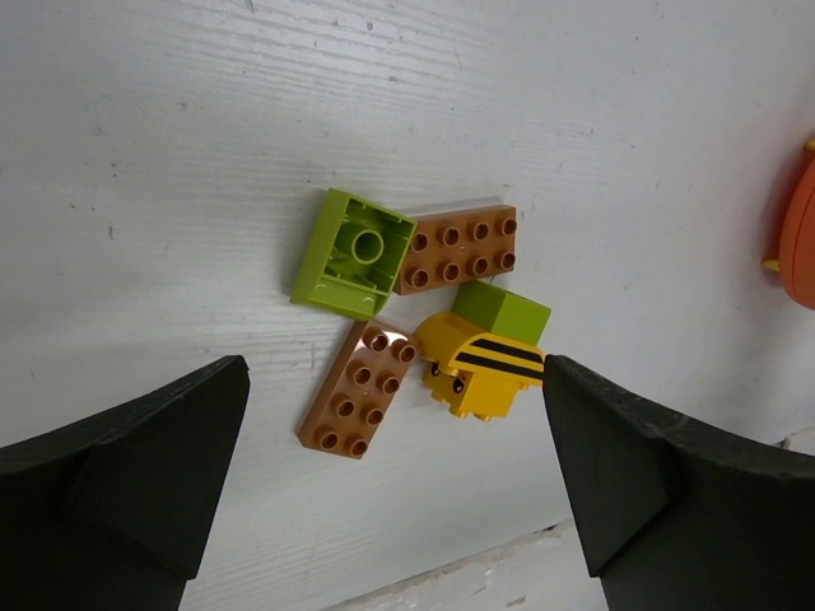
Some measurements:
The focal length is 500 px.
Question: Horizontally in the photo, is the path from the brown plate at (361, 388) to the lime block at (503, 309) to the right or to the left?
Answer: Right.

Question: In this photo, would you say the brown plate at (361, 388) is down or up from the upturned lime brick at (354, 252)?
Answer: Down.

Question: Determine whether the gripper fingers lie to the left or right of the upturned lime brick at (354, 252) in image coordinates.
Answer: Right.

